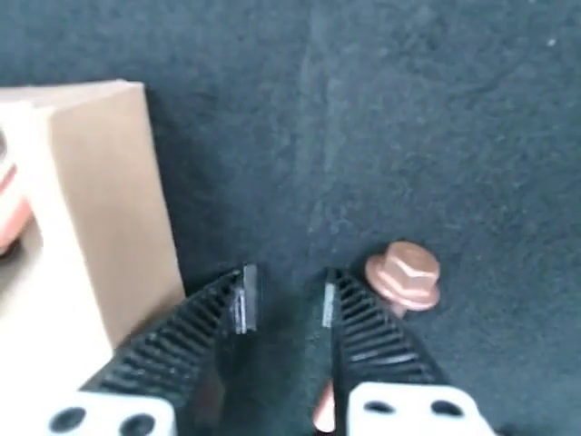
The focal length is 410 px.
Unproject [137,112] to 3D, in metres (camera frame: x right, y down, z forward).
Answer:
(-0.034, -0.023, 0.098)

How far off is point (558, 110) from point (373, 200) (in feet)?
0.158

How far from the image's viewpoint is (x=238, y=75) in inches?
3.83

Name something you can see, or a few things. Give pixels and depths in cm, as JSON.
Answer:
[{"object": "copper bolt", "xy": [404, 276], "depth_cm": 11.2}, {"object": "cardboard box", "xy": [91, 200], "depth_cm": 8.8}]

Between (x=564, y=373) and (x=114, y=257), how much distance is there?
154 millimetres

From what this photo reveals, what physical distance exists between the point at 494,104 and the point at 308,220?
0.055m

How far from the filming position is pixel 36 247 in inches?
4.50

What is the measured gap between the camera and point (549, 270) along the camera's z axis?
0.402 feet

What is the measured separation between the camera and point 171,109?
0.332 ft

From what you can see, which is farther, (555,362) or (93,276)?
(555,362)

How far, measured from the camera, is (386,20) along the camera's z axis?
0.089 meters

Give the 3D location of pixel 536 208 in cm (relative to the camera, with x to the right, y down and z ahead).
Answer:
(6.9, -0.1, 11.2)

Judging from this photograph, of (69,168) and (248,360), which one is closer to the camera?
(69,168)

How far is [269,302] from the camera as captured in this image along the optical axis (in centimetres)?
13.4

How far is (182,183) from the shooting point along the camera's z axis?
0.112 meters

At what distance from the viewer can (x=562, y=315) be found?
0.430 feet

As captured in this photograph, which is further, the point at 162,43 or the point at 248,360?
the point at 248,360

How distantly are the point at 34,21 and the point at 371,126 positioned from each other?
0.263 ft
